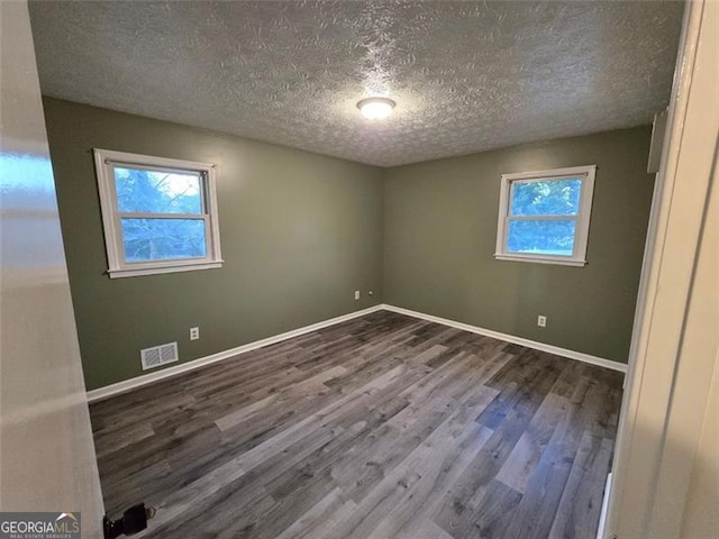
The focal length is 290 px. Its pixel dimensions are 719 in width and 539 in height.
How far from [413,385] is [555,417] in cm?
107

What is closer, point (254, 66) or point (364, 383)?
point (254, 66)

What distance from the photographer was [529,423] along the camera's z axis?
212cm

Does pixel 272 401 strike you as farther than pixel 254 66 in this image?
Yes

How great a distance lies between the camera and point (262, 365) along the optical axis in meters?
2.97

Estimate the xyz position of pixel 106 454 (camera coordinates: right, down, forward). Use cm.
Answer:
(-159, 116, 183)

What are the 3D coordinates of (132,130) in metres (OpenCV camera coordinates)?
(-1.88, -1.15, 2.41)

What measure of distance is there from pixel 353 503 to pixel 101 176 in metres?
2.89

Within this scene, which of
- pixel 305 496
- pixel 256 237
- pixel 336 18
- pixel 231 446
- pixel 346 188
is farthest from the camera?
pixel 346 188

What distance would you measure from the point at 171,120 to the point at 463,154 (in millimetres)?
3181

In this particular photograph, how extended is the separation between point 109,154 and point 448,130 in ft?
9.54

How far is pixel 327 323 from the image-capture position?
13.5 ft

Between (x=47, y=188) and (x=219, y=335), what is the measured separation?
9.35 ft

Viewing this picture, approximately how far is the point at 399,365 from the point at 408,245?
2070mm

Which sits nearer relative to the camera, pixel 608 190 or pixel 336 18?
pixel 336 18

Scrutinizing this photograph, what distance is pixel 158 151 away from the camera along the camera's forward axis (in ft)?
8.40

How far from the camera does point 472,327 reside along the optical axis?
388cm

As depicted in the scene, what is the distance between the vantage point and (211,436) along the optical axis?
199 centimetres

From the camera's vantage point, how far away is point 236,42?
4.87 ft

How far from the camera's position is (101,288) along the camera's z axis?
2.39 metres

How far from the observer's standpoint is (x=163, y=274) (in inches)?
106

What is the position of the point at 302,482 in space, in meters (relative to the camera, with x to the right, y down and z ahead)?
(-0.32, 1.19, 1.64)

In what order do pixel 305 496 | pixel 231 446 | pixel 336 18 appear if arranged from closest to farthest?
pixel 336 18, pixel 305 496, pixel 231 446
